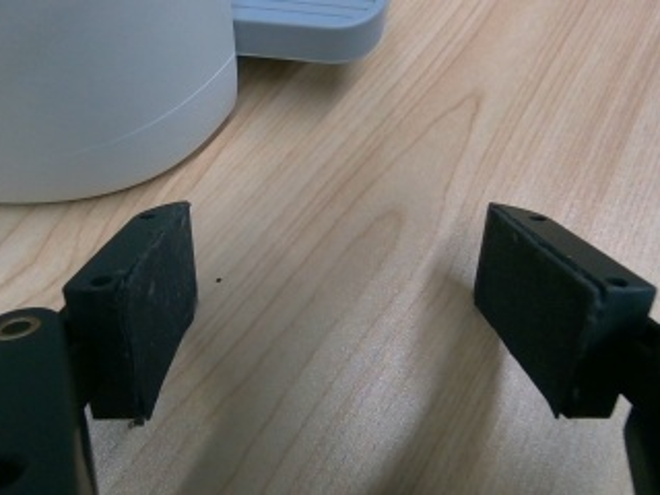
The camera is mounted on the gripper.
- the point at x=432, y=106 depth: 5.2 inches.
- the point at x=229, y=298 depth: 4.1 inches.
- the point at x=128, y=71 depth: 3.3 inches.
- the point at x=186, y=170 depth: 4.7 inches.
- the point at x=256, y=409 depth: 3.7 inches.
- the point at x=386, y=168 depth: 4.8 inches.
